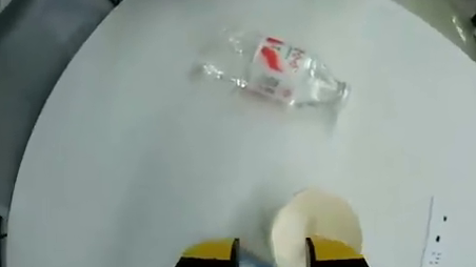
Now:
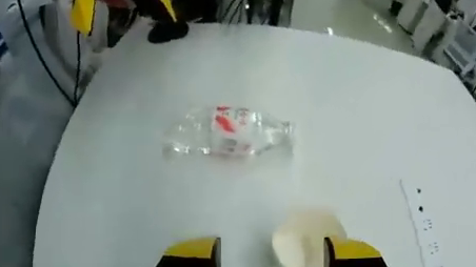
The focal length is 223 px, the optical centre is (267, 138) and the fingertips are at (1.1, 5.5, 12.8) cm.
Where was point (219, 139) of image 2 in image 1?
[259, 74]
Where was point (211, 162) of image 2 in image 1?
[242, 97]
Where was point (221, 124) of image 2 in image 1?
[267, 58]
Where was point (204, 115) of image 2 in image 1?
[250, 41]
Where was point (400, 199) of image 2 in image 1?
[423, 219]
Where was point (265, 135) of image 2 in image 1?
[312, 87]
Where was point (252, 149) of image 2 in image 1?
[292, 99]
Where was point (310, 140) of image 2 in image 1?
[357, 113]
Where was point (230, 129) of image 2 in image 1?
[275, 67]
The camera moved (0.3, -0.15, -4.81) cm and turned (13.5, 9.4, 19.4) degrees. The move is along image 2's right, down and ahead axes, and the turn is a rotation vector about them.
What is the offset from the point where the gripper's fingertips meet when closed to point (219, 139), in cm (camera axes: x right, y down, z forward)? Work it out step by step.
Match in image 1: (259, 74)
Lens distortion: small
Corrected for the turn = (259, 74) rotated by (-13.5, -9.4, -19.4) degrees = (211, 139)
Disparity in x = 211 − 219 = -8 px, too small to triangulate
Estimated depth ≈ 26.0 cm
Right of the camera = (x − centre x) × depth / focal length = (219 − 267) × 26.0 / 223 = -5.6 cm
Down from the camera = (y − centre y) × depth / focal length = (139 − 138) × 26.0 / 223 = 0.1 cm
Offset = (right, down, depth) − fingertips = (-5.6, 0.1, 26.0) − (1.1, 5.5, 12.8) = (-6.7, -5.4, 13.2) cm
Between the fingers? no
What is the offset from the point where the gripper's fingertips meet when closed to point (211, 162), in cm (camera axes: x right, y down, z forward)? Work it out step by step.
Match in image 1: (242, 97)
Lens distortion: too large to triangulate
Estimated depth ≈ 28.9 cm
Right of the camera ≈ -7.5 cm
Down from the camera ≈ 3.3 cm
Offset = (right, down, depth) − fingertips = (-7.5, 3.3, 28.9) − (1.1, 5.5, 12.8) = (-8.6, -2.2, 16.1) cm
Between the fingers? no
